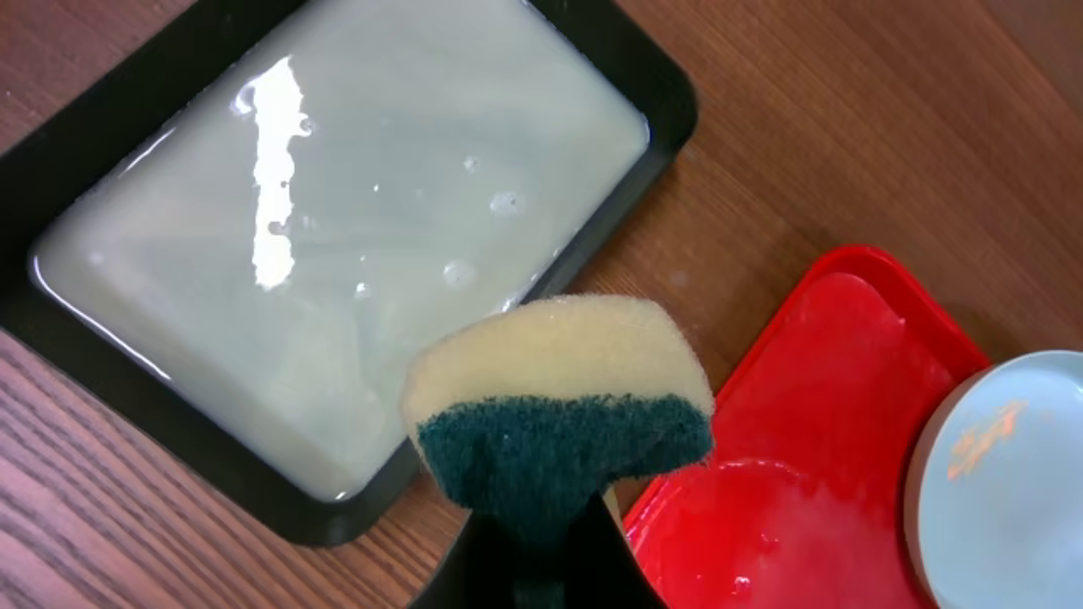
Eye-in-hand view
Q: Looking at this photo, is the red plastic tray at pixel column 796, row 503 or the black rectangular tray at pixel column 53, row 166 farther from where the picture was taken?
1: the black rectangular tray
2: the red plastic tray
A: 2: the red plastic tray
